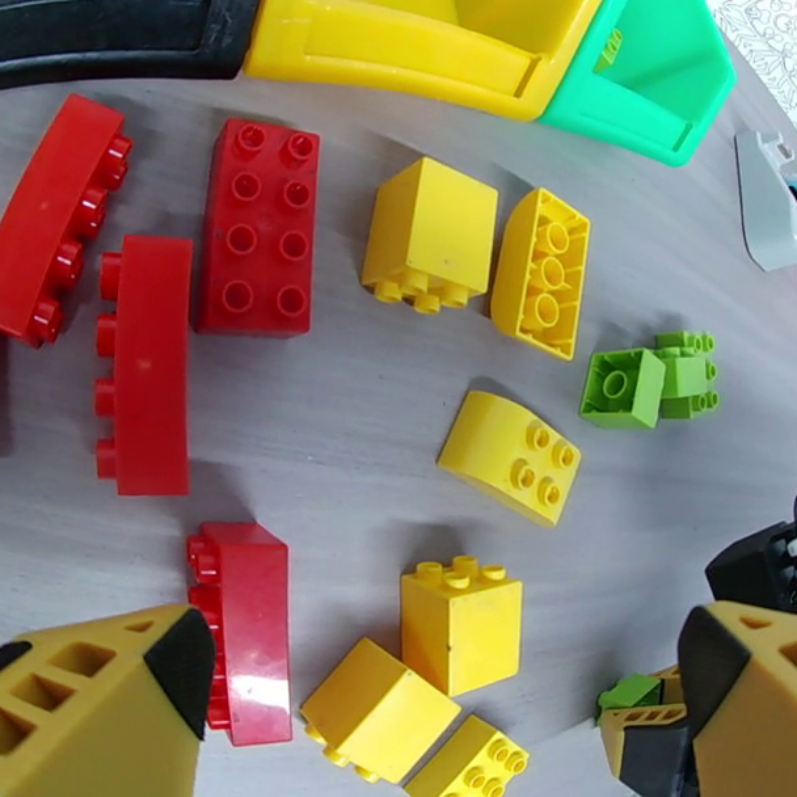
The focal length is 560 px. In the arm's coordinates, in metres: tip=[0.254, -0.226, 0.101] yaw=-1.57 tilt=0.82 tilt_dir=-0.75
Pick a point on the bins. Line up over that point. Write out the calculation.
Bins: pixel (412, 53)
Going straight down, the gripper lands at: (302, 581)
Gap right in the image ≈ 0.024 m
Gap up in the image ≈ 0.164 m
Image right, in the arm's axes = (cos(yaw), sin(yaw)) = (cos(-1.57), sin(-1.57)) = (0.001, -1.000)
Image up, in the arm's axes = (-sin(yaw), cos(yaw)) = (1.000, 0.001)
Move = gap right × image right + gap up × image up = 0.024 × (0.001, -1.000) + 0.164 × (1.000, 0.001) = (0.164, -0.024) m
Target = tip + move = (0.254, -0.226) + (0.164, -0.024) = (0.418, -0.250) m
Distance to move = √(0.164² + (-0.024)²) = 0.166 m
Lined up already (within 0.02 m)? 0.166 ≥ 0.02, so no
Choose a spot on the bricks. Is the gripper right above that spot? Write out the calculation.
Bricks: pixel (257, 223)
Going straight down, the gripper lands at: (302, 581)
Gap right in the image ≈ -0.012 m
Gap up in the image ≈ 0.101 m
Image right, in the arm's axes = (cos(yaw), sin(yaw)) = (cos(-1.57), sin(-1.57)) = (0.001, -1.000)
Image up, in the arm's axes = (-sin(yaw), cos(yaw)) = (1.000, 0.001)
Move = gap right × image right + gap up × image up = -0.012 × (0.001, -1.000) + 0.101 × (1.000, 0.001) = (0.101, 0.012) m
Target = tip + move = (0.254, -0.226) + (0.101, 0.012) = (0.355, -0.214) m
Distance to move = √(0.101² + 0.012²) = 0.102 m
Lined up (within 0.02 m)? 0.102 ≥ 0.02, so no
